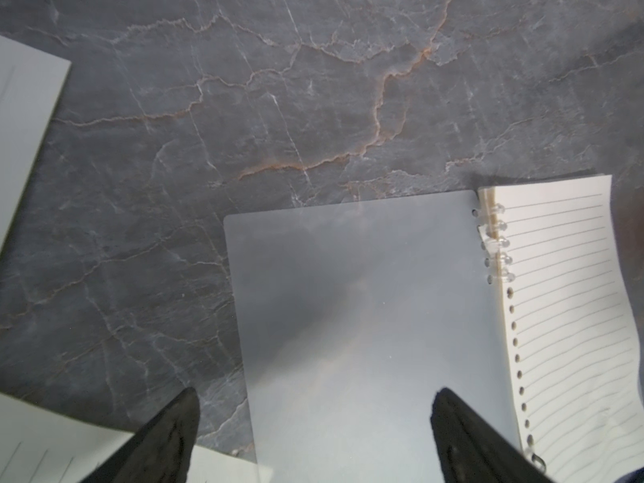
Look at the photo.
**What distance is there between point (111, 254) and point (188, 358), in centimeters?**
4.9 centimeters

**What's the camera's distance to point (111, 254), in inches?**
4.1 inches

